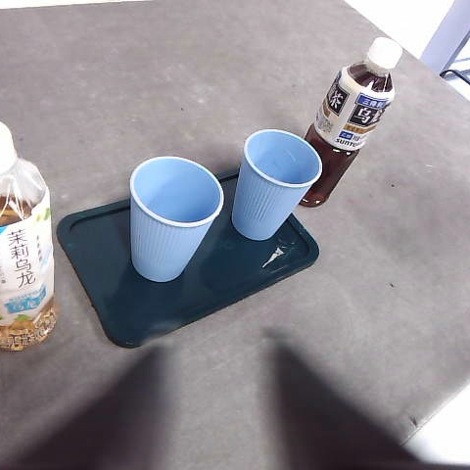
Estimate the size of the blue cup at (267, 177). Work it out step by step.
Physical size ≈ 12.0 cm
Edge pixels: (233, 222), (299, 137)
Size in pixels = √((299 − 233)² + (222 − 137)²) = 108 px
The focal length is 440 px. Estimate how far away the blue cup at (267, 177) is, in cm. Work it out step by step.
Depth = focal length × physical size ÷ size in pixels = 440 × 12.0 ÷ 108 = 48.9 cm
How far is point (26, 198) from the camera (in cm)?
27.1
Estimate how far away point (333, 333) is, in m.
0.477
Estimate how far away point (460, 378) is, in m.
0.484
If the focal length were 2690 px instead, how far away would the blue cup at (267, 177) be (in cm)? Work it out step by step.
Depth = focal length × physical size ÷ size in pixels = 2690 × 12.0 ÷ 108 = 298.9 cm
